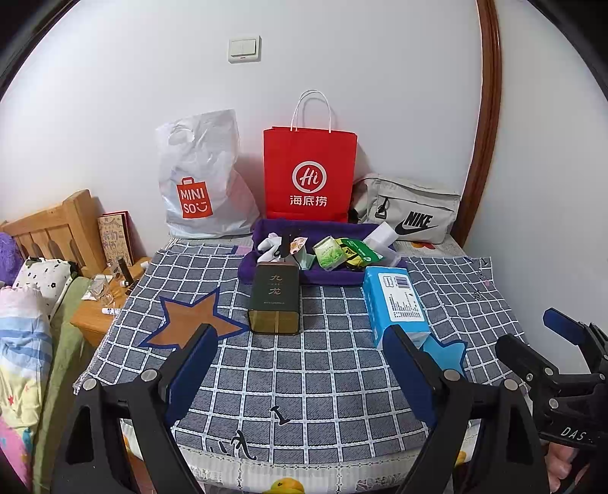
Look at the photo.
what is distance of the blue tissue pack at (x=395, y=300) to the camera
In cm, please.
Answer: 37.1 cm
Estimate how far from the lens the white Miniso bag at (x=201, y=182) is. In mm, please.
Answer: 466 mm
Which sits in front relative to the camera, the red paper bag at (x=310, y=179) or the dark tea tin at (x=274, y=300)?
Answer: the dark tea tin
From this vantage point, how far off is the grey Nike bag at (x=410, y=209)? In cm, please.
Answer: 59.0 cm
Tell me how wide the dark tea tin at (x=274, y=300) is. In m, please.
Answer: 0.077 m
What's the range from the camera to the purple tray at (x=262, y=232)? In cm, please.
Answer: 58.6 cm
